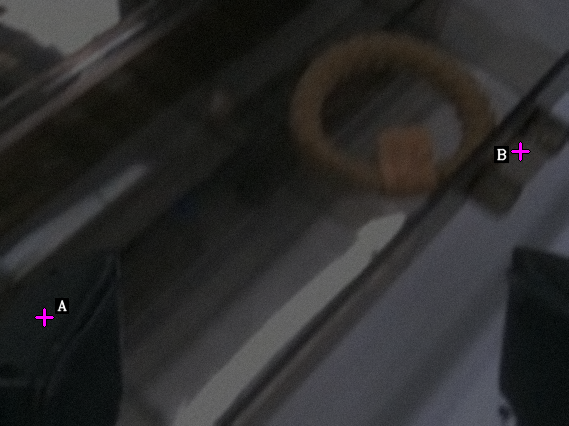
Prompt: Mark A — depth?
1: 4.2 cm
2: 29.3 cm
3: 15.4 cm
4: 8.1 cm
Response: 4

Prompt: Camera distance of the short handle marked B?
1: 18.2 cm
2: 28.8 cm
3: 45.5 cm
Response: 1

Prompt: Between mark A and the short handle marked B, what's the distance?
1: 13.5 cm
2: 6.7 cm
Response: 1

